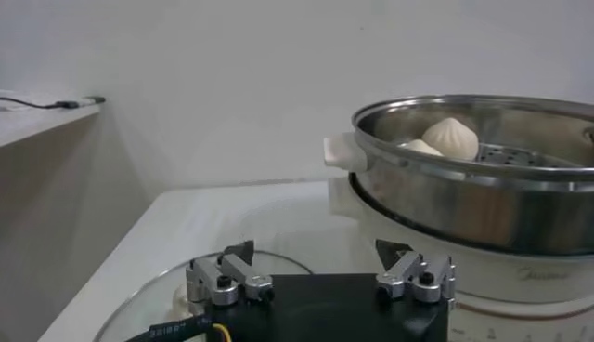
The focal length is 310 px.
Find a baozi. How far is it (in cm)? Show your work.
Pixel: (448, 136)
Edge pixels: (433, 125), (475, 155)
Apparent size = sqrt((475 - 433)^2 + (155 - 125)^2) = 52 px
Physical size ≈ 6.9 cm
Distance = focal length * physical size / apparent size = 310 * 6.9 / 52 = 41.1 cm
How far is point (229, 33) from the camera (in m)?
0.596
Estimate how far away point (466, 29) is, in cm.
59.6
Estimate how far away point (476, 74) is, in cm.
63.3
